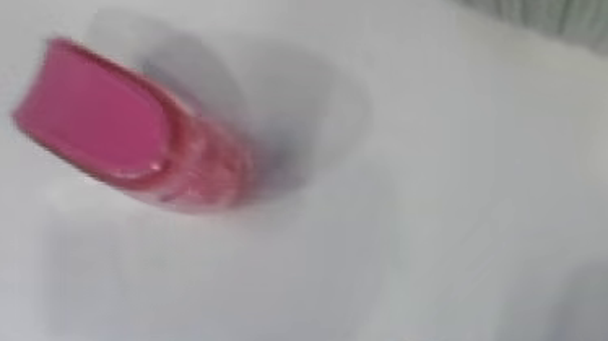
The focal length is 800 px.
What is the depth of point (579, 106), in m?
0.16
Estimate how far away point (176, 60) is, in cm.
16.8
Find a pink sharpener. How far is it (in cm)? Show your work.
Position in the image: (96, 112)
Endpoints: (114, 187), (163, 88)
Span in pixels = sqrt((163 - 114)**2 + (187 - 88)**2) = 110 px
Real span ~ 1.8 cm
Depth = focal length * real span / span in pixels = 800 * 1.8 / 110 = 13.1 cm
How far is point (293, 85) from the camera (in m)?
0.17
